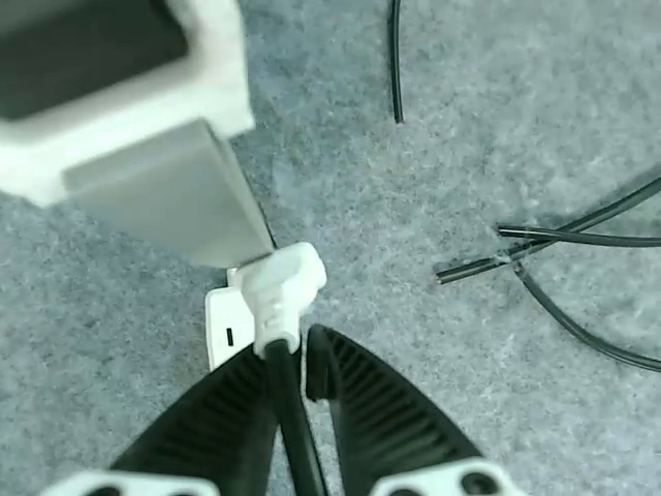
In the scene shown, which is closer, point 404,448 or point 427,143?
point 404,448

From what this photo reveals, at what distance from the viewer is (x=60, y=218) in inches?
7.06

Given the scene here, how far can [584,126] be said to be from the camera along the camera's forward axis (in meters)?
0.206

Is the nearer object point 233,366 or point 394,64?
point 233,366

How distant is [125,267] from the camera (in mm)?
182

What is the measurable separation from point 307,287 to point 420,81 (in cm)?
11.8

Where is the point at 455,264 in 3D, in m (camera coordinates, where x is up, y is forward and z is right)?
(-0.007, 0.197, 0.049)

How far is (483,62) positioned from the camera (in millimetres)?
201

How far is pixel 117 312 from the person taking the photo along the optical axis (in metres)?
0.181

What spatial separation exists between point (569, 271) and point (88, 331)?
0.652 ft

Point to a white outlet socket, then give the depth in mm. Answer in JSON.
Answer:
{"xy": [220, 333], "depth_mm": 168}

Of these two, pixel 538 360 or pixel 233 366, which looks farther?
pixel 538 360

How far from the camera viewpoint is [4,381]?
0.175 meters

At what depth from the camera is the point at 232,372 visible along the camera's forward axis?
0.105 m

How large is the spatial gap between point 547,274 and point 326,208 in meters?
0.100

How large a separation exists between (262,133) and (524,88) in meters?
0.114

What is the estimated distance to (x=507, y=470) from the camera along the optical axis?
19.7 cm

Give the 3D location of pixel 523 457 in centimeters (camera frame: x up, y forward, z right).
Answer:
(-8.8, 19.8, 7.7)

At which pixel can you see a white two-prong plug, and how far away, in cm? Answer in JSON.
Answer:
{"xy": [284, 287], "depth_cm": 12.0}
